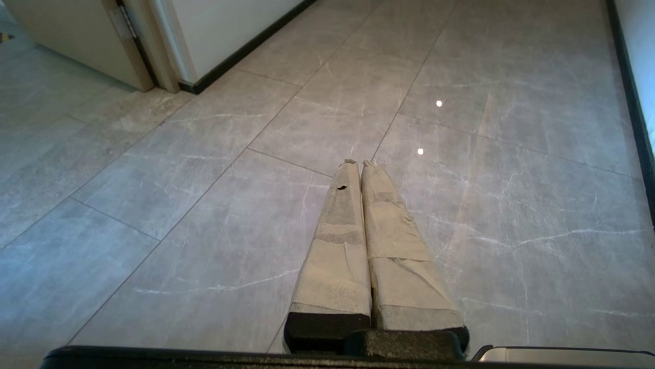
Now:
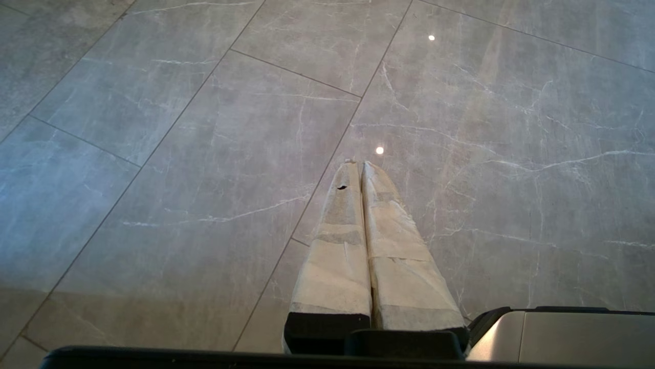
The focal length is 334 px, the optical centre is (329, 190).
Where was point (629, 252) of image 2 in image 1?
[612, 320]
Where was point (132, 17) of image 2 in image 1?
[169, 124]
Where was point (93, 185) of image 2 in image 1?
[114, 256]
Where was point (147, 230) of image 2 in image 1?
[158, 297]
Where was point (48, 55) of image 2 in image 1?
[95, 151]
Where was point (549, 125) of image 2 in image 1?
[519, 208]
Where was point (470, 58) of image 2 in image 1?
[446, 156]
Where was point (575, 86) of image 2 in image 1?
[537, 178]
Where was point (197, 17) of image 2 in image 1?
[221, 125]
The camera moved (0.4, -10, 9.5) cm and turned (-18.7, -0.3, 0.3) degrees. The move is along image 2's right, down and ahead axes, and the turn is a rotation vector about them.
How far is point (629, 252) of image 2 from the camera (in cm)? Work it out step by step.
Same point in image 1: (612, 320)
Lens distortion: small
Corrected for the turn = (612, 320) rotated by (18.7, 0.3, -0.3) degrees = (596, 204)
Parallax in y = 204 - 252 = -48 px
Pixels from centre = 204 - 190 = 14 px
Depth = (focal length · move down - pixels from centre · move ahead) / parallax = (334 · (-10) - 14 · 9.5) / (-48) = (-3340 - 133) / (-48) = -3473 / (-48) = 72.4 cm
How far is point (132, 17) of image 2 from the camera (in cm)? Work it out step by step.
Same point in image 1: (169, 124)
Lens distortion: small
Corrected for the turn = (169, 124) rotated by (18.7, 0.3, -0.3) degrees = (150, 0)
Parallax in x = 150 - 132 = 18 px
Pixels from centre = 150 - 329 = -179 px
Depth = (focal length · move right - pixels from centre · move ahead) / parallax = (334 · 0.4 - (-179) · 9.5) / 18 = (133.6 - (-1700.5)) / 18 = 1834.1 / 18 = 101.9 cm
